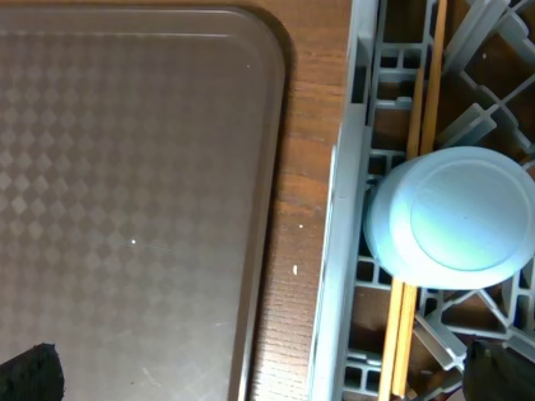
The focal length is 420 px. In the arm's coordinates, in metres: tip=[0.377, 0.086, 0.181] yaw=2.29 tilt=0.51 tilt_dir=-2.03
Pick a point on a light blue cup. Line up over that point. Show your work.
Light blue cup: pixel (454, 220)
Where the gripper would land: (312, 291)
Offset right in the image ≈ 0.062 m
Offset up in the image ≈ 0.041 m
Image right, in the arm's axes = (cos(yaw), sin(yaw)) = (cos(2.29), sin(2.29)) = (-0.659, 0.752)
Image up, in the arm's axes = (-sin(yaw), cos(yaw)) = (-0.752, -0.659)
Move = offset right × image right + offset up × image up = 0.062 × (-0.659, 0.752) + 0.041 × (-0.752, -0.659) = (-0.072, 0.020) m
Target = tip + move = (0.377, 0.086) + (-0.072, 0.020) = (0.305, 0.106) m
Distance to move = √((-0.072)² + 0.020²) = 0.075 m
Lined up already (within 0.02 m)? 0.075 ≥ 0.02, so no
